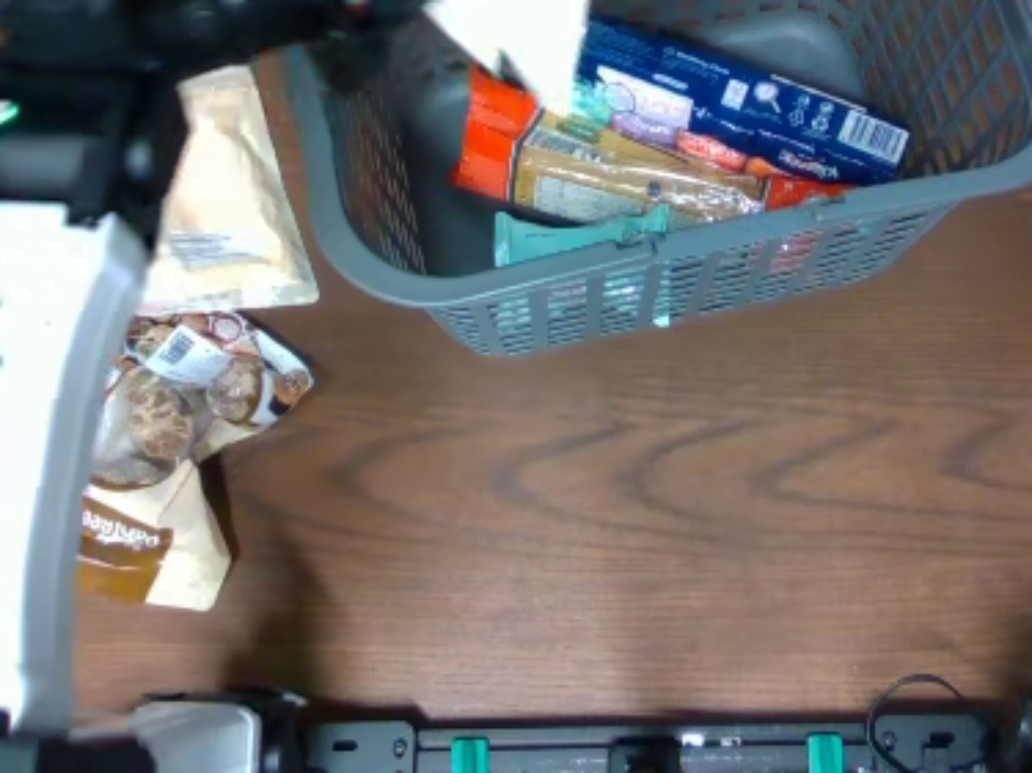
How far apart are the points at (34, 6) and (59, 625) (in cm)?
22.5
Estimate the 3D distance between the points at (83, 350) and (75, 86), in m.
0.10
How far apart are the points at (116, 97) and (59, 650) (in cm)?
19.5
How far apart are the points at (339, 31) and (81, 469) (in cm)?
20.8
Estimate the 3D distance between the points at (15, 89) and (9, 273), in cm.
7.3
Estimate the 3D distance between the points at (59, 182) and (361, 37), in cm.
14.3
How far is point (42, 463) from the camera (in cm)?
41.9
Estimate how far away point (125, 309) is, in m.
0.47
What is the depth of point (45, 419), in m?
0.42
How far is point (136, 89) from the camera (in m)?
0.47
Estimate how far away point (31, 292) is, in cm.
42.9
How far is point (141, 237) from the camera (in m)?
0.48
